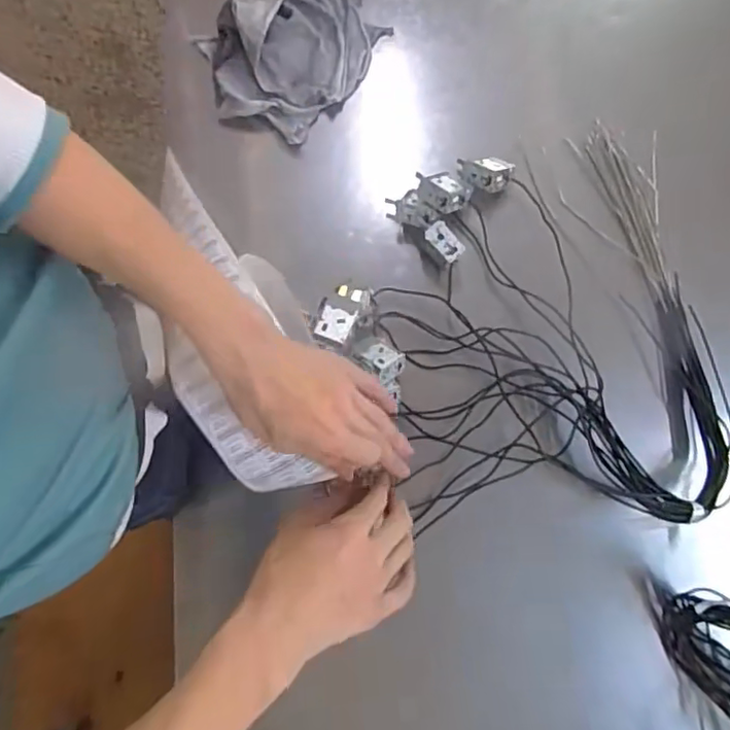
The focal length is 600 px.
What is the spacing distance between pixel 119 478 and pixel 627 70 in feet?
2.144

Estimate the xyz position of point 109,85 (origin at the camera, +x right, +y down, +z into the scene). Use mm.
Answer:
(-652, -721, 1499)

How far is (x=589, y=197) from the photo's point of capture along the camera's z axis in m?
0.610

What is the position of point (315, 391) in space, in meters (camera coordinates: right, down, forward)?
(-0.035, 0.017, 0.456)

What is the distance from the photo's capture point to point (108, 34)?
1.512 meters

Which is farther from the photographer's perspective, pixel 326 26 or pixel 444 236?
pixel 326 26

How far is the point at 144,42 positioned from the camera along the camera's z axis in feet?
5.009

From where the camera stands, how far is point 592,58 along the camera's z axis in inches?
24.79

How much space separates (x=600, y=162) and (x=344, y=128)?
282mm

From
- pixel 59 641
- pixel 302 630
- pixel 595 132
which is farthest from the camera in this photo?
pixel 59 641

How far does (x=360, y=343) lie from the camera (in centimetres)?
57.8

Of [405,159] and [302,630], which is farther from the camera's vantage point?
[405,159]

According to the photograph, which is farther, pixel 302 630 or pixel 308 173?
pixel 308 173

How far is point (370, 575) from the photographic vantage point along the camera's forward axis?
0.476 metres

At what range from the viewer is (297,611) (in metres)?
0.437

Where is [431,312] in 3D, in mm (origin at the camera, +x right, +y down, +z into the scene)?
(72, -58, 627)

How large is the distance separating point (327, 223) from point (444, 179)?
13.2 centimetres

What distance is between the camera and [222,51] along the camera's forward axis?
0.652 m

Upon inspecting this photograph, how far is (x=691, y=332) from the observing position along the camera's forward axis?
0.589 meters

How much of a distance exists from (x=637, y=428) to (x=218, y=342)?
1.417 feet

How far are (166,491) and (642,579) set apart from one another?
467 mm

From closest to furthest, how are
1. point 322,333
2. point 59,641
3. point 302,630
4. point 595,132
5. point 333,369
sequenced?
point 302,630
point 333,369
point 322,333
point 595,132
point 59,641

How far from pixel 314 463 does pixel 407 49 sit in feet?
1.511
